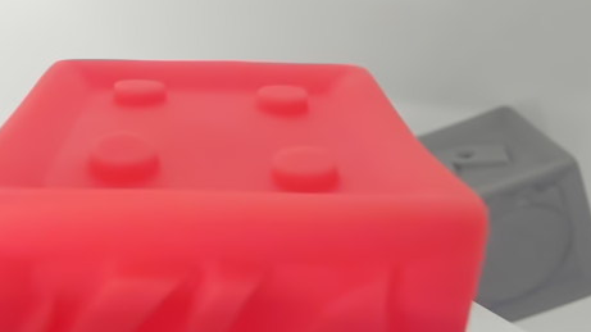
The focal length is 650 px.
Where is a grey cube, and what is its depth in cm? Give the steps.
Location: (545, 263)
Edges: (485, 112), (553, 306)
Span in pixels = sqrt((553 - 485)**2 + (306 - 112)**2) = 206 px
Physical span ~ 7.5 cm
Depth = focal length * physical span / span in pixels = 650 * 7.5 / 206 = 23.7 cm
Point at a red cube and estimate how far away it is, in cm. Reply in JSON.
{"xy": [169, 223], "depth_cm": 6.7}
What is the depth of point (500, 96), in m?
0.26
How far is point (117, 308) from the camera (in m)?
0.07
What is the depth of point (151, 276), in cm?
6.8
